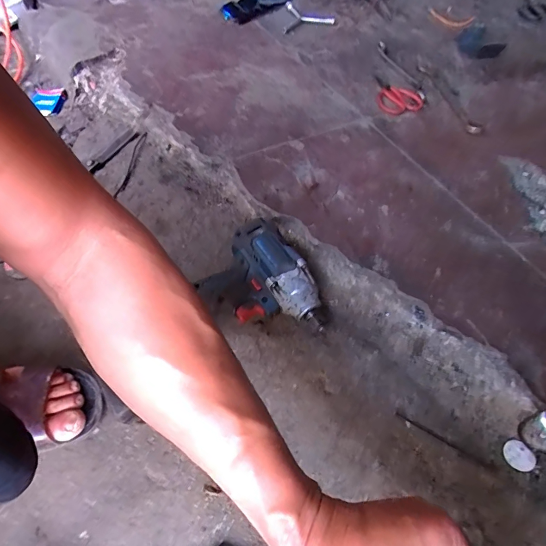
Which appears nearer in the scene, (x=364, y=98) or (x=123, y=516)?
(x=123, y=516)

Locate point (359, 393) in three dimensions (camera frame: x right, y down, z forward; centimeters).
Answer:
(9.0, 12.6, 38.2)

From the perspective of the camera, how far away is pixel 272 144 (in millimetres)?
600

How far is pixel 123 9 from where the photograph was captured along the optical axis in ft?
2.924

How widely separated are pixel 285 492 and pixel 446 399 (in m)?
0.253

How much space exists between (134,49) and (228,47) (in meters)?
0.198

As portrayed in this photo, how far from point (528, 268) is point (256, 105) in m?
0.522

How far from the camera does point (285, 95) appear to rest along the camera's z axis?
706mm

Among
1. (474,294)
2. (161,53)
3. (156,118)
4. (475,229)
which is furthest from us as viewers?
(161,53)

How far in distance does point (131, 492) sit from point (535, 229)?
23.11 inches

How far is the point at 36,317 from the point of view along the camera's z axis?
48.7 centimetres

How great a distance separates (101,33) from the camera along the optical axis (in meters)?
0.799

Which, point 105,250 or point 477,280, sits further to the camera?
point 477,280

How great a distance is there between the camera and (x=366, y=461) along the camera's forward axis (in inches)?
14.12

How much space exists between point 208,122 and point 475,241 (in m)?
0.471

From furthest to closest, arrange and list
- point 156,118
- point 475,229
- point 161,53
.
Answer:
point 161,53, point 156,118, point 475,229

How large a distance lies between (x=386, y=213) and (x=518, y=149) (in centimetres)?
37.7

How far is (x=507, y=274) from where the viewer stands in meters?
0.457

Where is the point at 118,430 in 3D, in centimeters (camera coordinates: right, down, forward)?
(-17.2, 17.4, 40.8)

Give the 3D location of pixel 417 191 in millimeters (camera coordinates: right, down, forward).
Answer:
(212, -119, 539)

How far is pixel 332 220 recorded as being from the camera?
0.510 meters

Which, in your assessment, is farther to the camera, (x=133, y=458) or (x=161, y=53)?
(x=161, y=53)

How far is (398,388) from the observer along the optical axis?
0.384 meters
